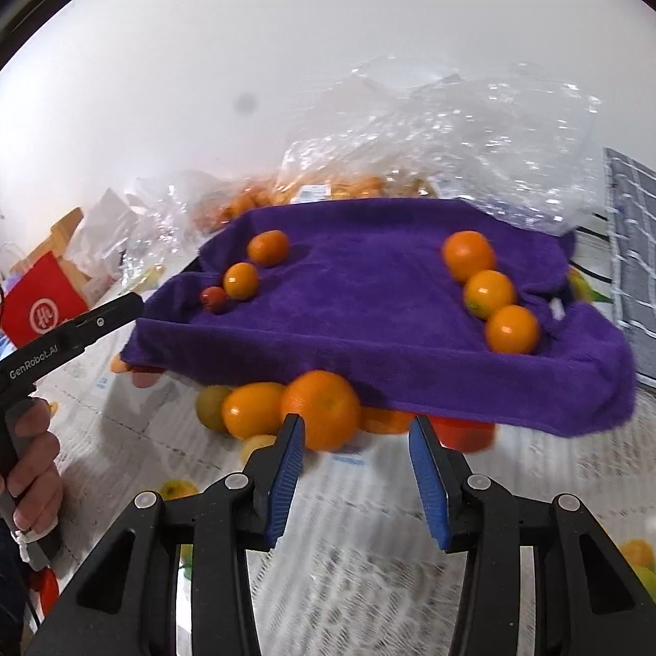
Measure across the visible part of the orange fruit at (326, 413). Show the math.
True span ≈ 3.9 cm
Edges: (294, 381), (350, 437)
Span in the image = √((350 − 294)² + (437 − 381)²) = 79 px
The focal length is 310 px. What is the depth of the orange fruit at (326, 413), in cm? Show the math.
Depth = focal length × true span / span in the image = 310 × 3.9 / 79 = 15.3 cm
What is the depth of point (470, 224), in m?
0.266
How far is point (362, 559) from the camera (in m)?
0.114
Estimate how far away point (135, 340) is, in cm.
22.7
